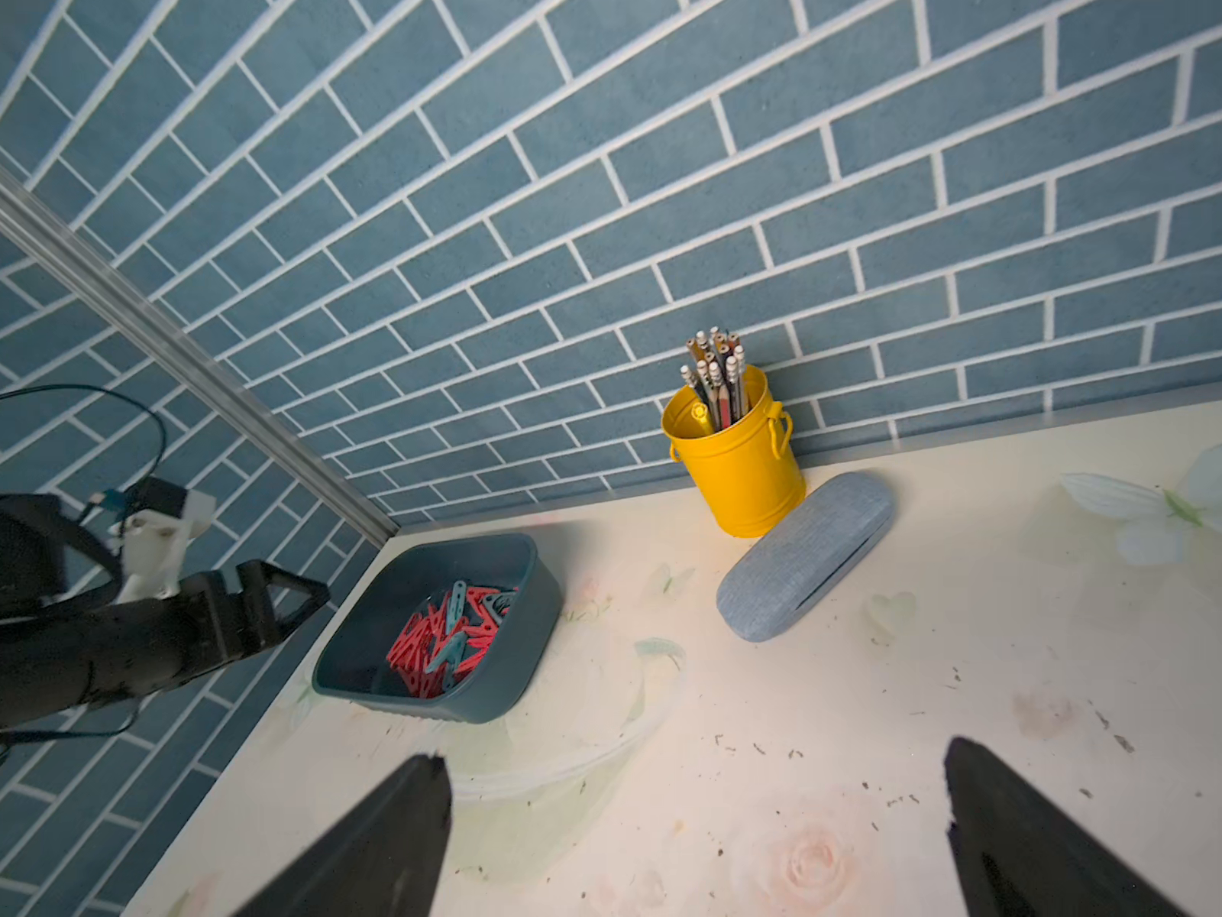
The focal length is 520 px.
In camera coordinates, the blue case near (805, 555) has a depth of 39cm.
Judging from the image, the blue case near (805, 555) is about 16cm long.
